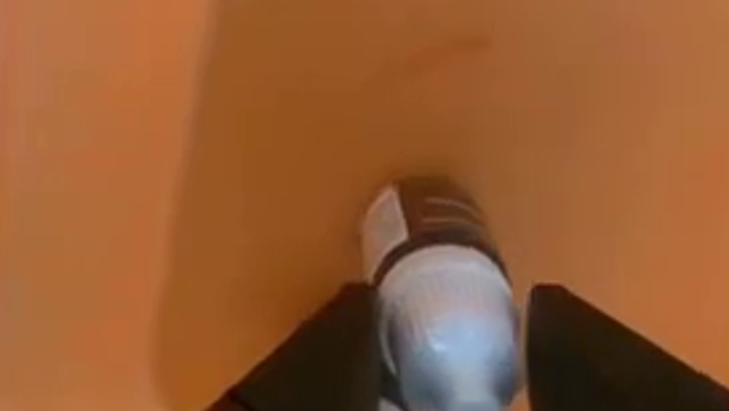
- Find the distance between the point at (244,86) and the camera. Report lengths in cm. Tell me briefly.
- Measured from the camera, the point at (244,86) is 12.5 centimeters away.
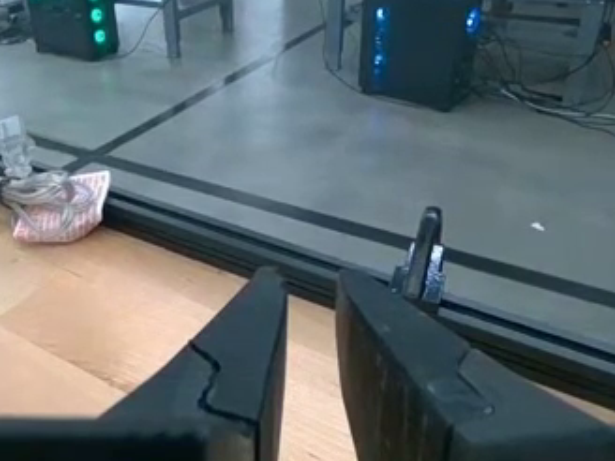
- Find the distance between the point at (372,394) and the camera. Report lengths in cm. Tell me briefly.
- Measured from the camera, the point at (372,394) is 8.4 centimeters away.
